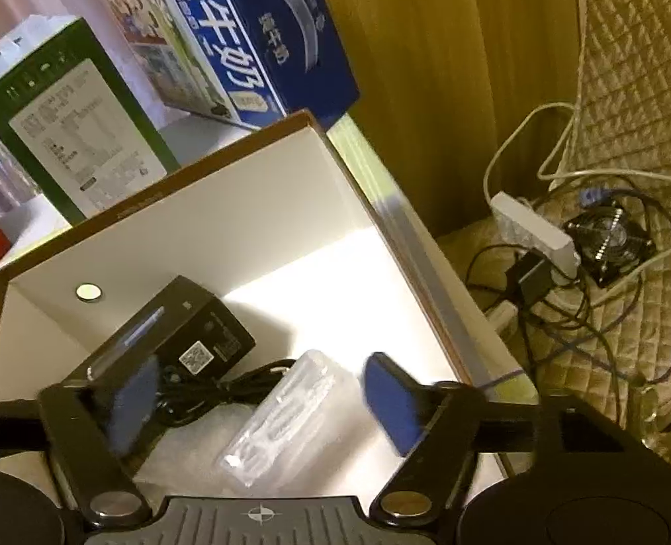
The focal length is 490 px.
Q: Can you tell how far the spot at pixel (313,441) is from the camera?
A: 24.8 centimetres or so.
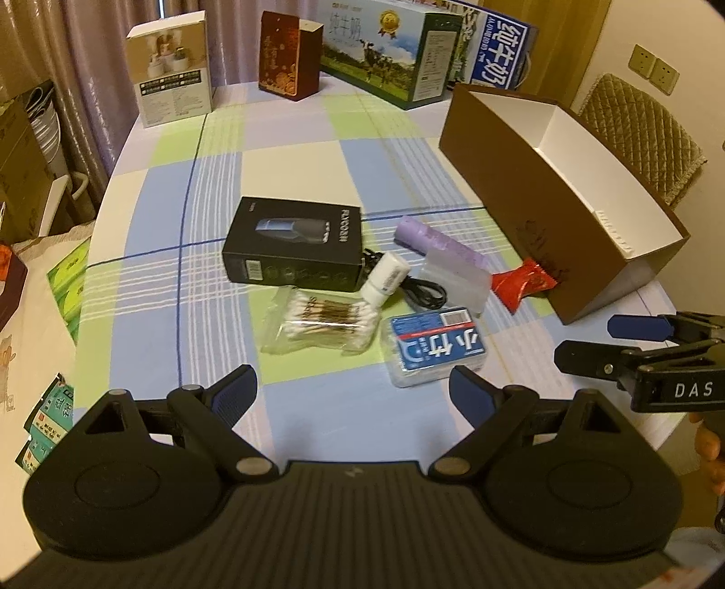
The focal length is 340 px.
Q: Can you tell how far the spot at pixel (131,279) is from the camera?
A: 30.2 centimetres or so.
